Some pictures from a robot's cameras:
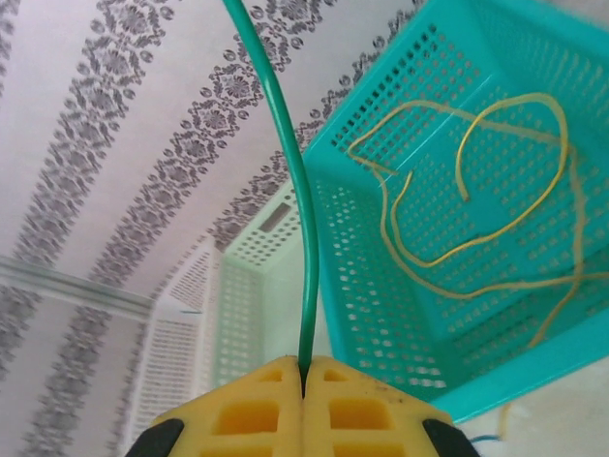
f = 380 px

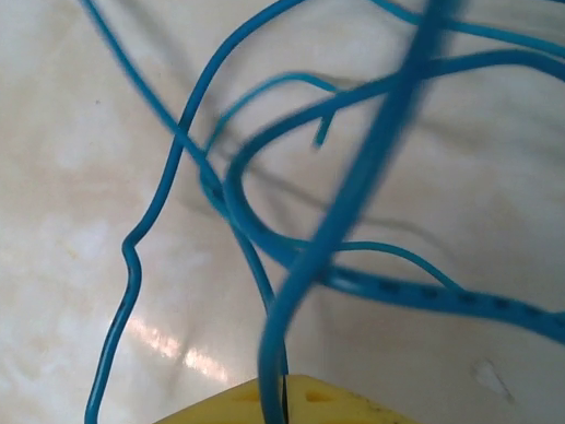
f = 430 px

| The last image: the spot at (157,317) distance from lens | 4.5 in. |
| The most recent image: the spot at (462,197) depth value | 3.9 in. |
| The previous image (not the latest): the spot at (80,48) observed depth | 17.4 in. |
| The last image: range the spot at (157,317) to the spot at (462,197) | 3.3 in. |
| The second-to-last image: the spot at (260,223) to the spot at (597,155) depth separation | 11.8 in. |
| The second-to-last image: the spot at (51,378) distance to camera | 26.9 in. |
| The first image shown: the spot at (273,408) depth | 2.7 in. |
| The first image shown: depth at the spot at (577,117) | 11.9 in. |
